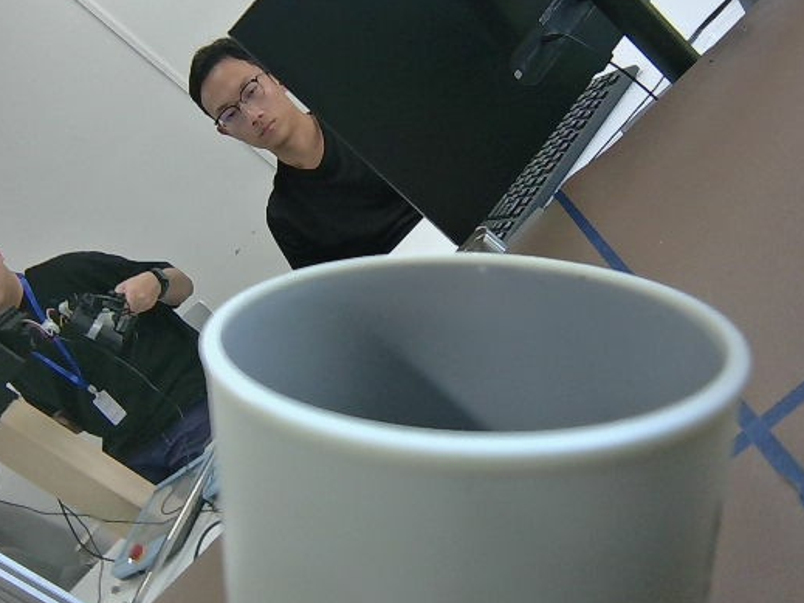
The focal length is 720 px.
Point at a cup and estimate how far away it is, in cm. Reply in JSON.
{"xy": [482, 485], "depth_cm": 8.8}
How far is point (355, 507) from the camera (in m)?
0.093
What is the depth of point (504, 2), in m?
0.745
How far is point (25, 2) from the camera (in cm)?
237.6
